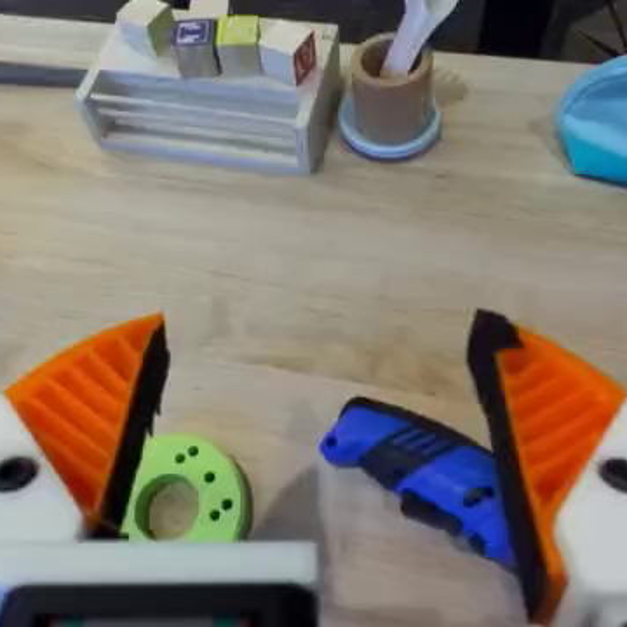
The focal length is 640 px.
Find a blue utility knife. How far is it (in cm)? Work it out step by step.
Pixel: (425, 471)
Edge pixels: (411, 518), (456, 432)
Apparent span = √((456 - 411)² + (518 - 432)²) = 97 px
Real span ≈ 5.5 cm
Depth = focal length × real span / apparent span = 640 × 5.5 / 97 = 36.3 cm
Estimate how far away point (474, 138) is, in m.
0.500
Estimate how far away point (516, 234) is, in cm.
45.4
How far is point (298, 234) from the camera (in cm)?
46.9
